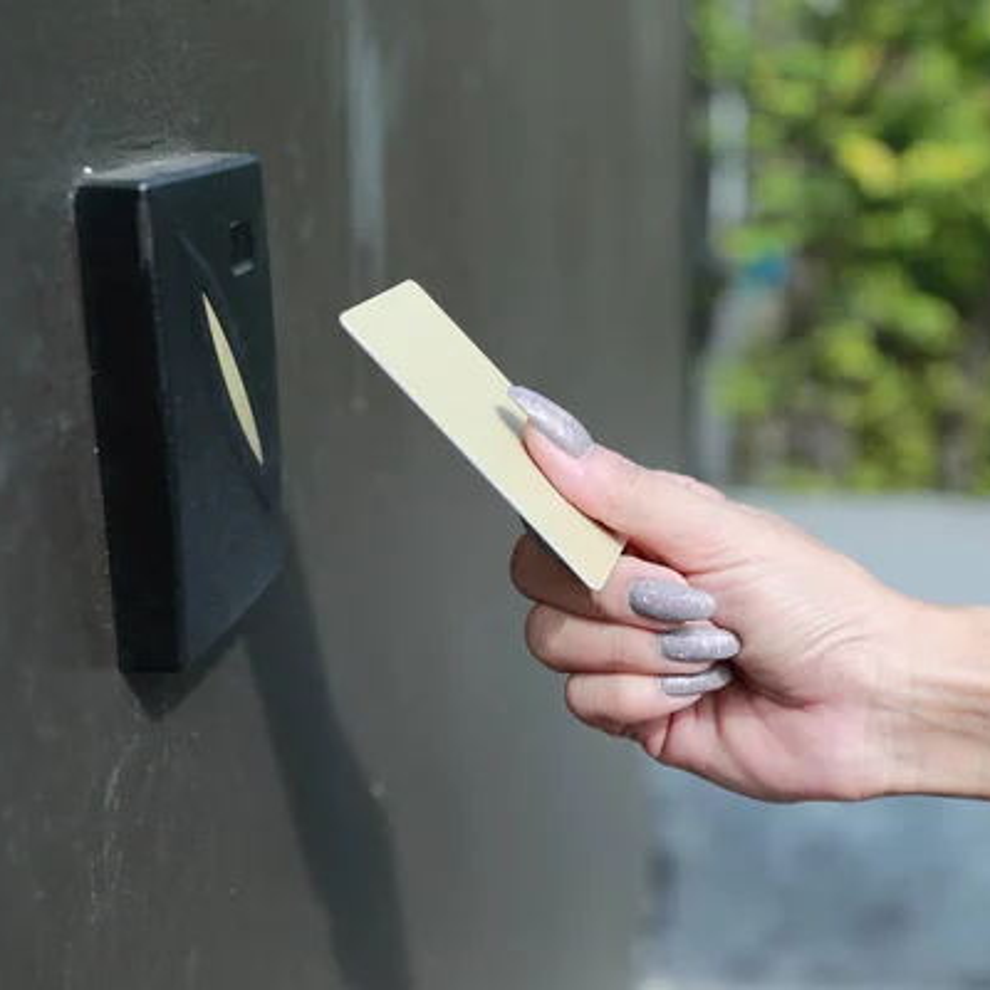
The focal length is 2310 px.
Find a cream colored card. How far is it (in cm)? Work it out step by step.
Position in the image: (476, 417)
Opposite edges: (377, 295), (607, 577)
Span in pixels = √((607 - 377)² + (577 - 295)²) = 364 px
Real span ≈ 8.3 cm
Depth = focal length · real span / span in pixels = 2310 · 8.3 / 364 = 52.7 cm
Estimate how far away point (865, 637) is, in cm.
66.5
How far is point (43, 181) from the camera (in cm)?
43.6
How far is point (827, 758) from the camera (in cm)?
67.8
